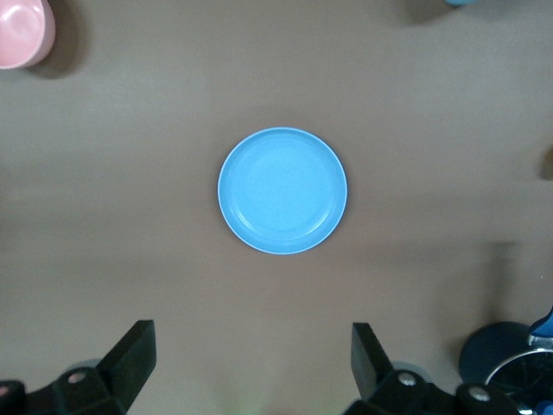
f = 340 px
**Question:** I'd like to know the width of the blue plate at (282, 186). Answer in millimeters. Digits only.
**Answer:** 198

